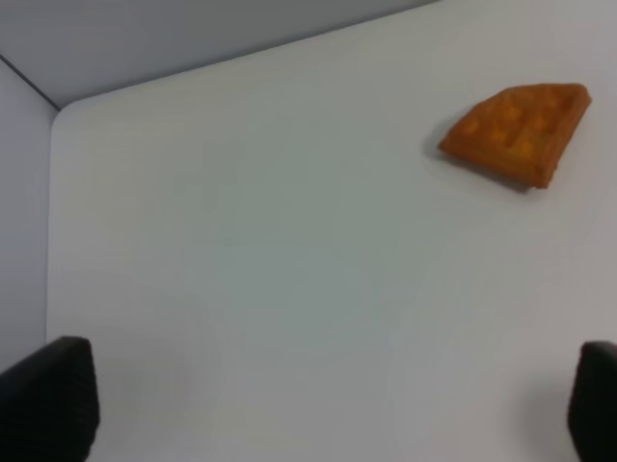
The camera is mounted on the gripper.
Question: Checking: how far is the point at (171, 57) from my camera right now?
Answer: ~56.1 centimeters

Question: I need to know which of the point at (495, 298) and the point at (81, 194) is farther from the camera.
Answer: the point at (81, 194)

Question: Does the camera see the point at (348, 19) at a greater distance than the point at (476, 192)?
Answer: yes

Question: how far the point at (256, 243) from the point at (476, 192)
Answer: ~17.8 centimeters

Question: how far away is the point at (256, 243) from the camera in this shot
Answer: ~47.8 centimeters

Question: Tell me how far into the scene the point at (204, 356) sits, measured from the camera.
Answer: ~44.8 centimeters

